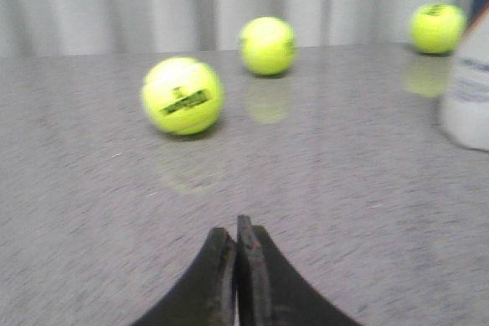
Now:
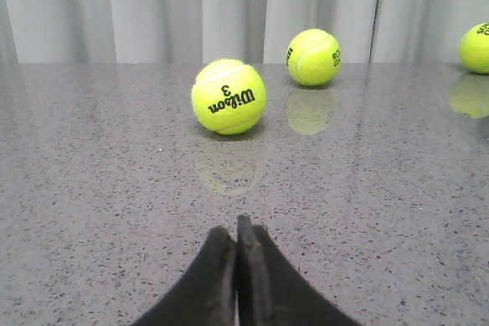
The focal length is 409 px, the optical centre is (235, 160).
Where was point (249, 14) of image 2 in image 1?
[201, 0]
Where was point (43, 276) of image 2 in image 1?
[1, 310]
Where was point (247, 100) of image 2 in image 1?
[201, 101]
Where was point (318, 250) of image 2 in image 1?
hidden
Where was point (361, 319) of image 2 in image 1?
out of view
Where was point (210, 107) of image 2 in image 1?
[164, 109]
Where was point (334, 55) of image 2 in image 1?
[287, 44]
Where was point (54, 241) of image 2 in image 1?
[10, 268]
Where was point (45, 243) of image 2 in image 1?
[0, 271]
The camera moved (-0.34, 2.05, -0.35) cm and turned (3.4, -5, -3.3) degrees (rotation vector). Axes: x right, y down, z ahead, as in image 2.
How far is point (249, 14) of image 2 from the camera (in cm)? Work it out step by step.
Same point in image 1: (201, 0)
Lens distortion: small
Corrected for the turn = (201, 0) rotated by (-3.4, 5, 3.3) degrees = (245, 27)
Disparity in y = 27 - 14 = 13 px
Pixels from centre = 27 - 160 = -133 px
Depth = (focal length × move down - pixels from centre × move ahead) / disparity = (409 × 2.05 - (-133) × (-0.35)) / 13 = (838.45 - 46.55) / 13 = 791.9 / 13 = 60.9 cm
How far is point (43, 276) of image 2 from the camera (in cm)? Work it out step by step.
Same point in image 1: (1, 310)
Lens distortion: small
Corrected for the turn = (1, 310) rotated by (-3.4, 5, 3.3) degrees = (33, 318)
Disparity in y = 318 - 276 = 42 px
Pixels from centre = 318 - 160 = 158 px
Depth = (focal length × move down - pixels from centre × move ahead) / disparity = (409 × 2.05 - 158 × (-0.35)) / 42 = (838.45 - (-55.3)) / 42 = 893.75 / 42 = 21.3 cm
